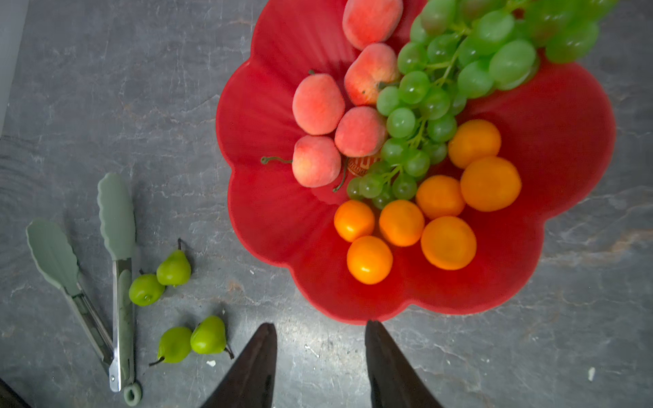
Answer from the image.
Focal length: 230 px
viewer distance to pixel (62, 255) = 0.30 m
sensor-to-pixel (253, 97) distance = 0.20 m
pixel (328, 314) distance to camera = 0.16 m
est. distance pixel (253, 97) to pixel (92, 391) = 0.40 m
